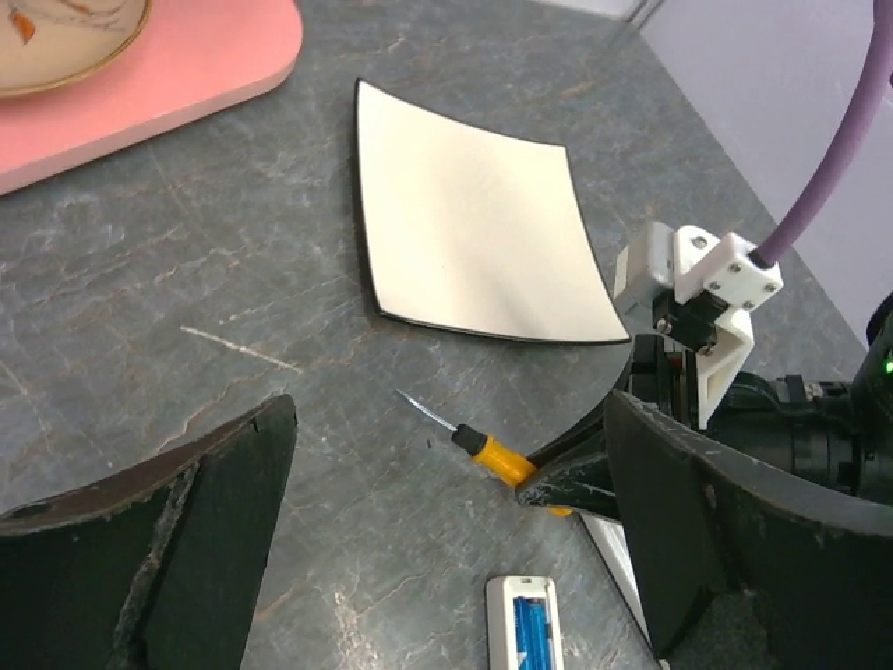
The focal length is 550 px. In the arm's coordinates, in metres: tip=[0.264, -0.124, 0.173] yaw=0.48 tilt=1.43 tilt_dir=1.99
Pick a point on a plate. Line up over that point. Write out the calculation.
Plate: at (57, 42)
Going straight down, the gripper lands at: (301, 530)
Offset right in the picture ≈ -0.176 m
Offset up in the picture ≈ 0.225 m
Picture right, in the arm's axes = (cos(yaw), sin(yaw)) = (cos(0.48), sin(0.48)) = (0.887, 0.462)
Picture up, in the arm's axes = (-sin(yaw), cos(yaw)) = (-0.462, 0.887)
Move = offset right × picture right + offset up × picture up = -0.176 × (0.887, 0.462) + 0.225 × (-0.462, 0.887) = (-0.260, 0.118) m
Goal = tip + move = (0.264, -0.124) + (-0.260, 0.118) = (0.004, -0.006) m
Length of the move = √((-0.260)² + 0.118²) = 0.286 m
Lined up to begin with (within 0.02 m)? 0.286 ≥ 0.02, so no
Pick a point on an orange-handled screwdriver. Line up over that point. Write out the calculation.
Orange-handled screwdriver: at (509, 466)
Going straight down, the gripper lands at: (301, 530)
Offset right in the picture ≈ 0.108 m
Offset up in the picture ≈ 0.040 m
Picture right, in the arm's axes = (cos(yaw), sin(yaw)) = (cos(0.48), sin(0.48)) = (0.887, 0.462)
Picture up, in the arm's axes = (-sin(yaw), cos(yaw)) = (-0.462, 0.887)
Move = offset right × picture right + offset up × picture up = 0.108 × (0.887, 0.462) + 0.040 × (-0.462, 0.887) = (0.077, 0.085) m
Goal = tip + move = (0.264, -0.124) + (0.077, 0.085) = (0.341, -0.039) m
Length of the move = √(0.077² + 0.085²) = 0.115 m
Lined up to begin with (within 0.02 m)? 0.115 ≥ 0.02, so no
